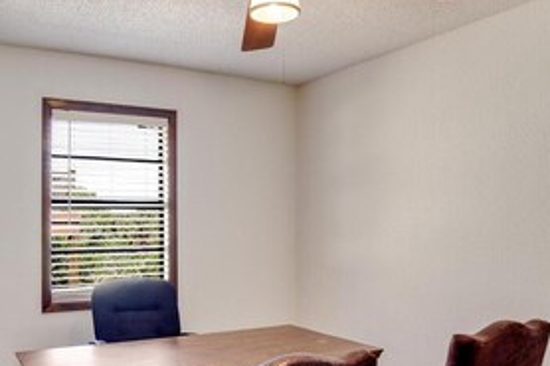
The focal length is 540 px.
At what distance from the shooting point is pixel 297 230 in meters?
4.39

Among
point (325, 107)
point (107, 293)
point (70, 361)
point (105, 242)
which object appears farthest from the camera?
point (325, 107)

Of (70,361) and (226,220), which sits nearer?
(70,361)

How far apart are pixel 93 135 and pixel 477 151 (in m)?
2.32

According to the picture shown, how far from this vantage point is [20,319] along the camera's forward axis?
122 inches

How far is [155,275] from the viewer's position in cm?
373

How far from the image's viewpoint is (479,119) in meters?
3.20

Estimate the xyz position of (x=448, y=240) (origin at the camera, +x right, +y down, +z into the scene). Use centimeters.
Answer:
(96, 35, 329)

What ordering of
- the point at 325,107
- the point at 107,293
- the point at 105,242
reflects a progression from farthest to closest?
the point at 325,107, the point at 105,242, the point at 107,293

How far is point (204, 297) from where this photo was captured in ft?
12.7

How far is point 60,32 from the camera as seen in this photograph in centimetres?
304

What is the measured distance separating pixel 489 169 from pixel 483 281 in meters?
0.60

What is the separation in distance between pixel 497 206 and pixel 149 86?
2.28m

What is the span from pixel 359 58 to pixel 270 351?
7.23 ft

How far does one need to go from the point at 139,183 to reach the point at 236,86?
1.09 metres

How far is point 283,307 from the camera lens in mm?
4296

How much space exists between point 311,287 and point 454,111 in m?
1.66

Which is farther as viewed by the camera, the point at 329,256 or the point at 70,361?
the point at 329,256

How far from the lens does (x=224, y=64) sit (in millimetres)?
3849

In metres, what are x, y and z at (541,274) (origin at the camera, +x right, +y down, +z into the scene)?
(1.27, 0.46, 2.87)

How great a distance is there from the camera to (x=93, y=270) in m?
3.45

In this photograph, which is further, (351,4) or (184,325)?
(184,325)

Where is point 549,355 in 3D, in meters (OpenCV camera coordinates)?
(1.29, 0.84, 2.79)
